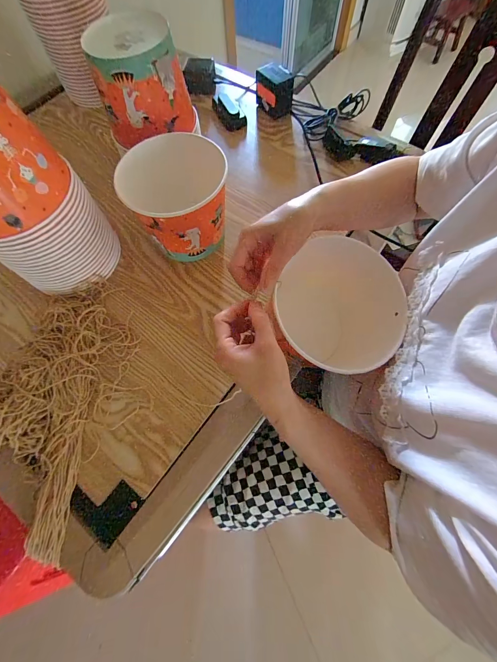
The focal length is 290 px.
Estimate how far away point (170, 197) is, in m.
0.403
